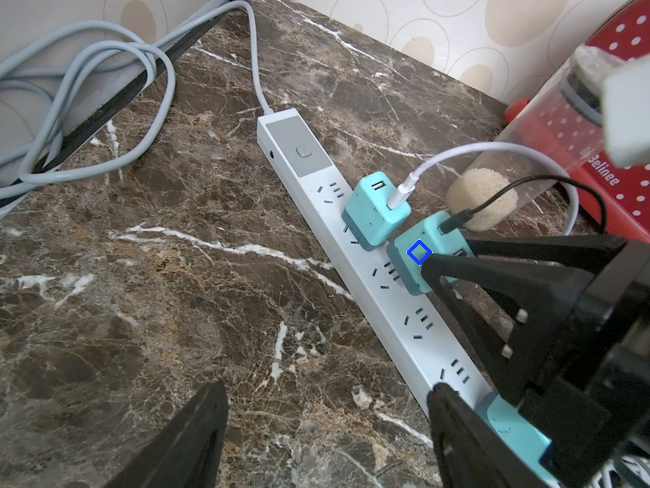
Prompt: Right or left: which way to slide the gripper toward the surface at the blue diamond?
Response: right

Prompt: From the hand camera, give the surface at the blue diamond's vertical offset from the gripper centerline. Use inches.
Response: up: 0.1 inches

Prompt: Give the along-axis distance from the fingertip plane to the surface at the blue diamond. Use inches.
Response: 3.7 inches

